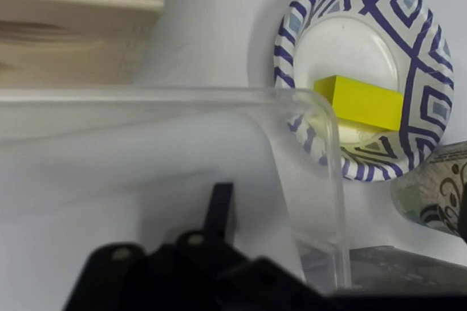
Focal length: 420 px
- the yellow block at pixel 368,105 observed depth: 29.6 centimeters.
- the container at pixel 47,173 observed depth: 14.2 centimeters.
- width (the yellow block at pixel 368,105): 2.8 centimeters.
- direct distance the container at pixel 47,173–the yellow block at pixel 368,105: 21.6 centimeters.
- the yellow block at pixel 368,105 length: 6.6 centimeters.
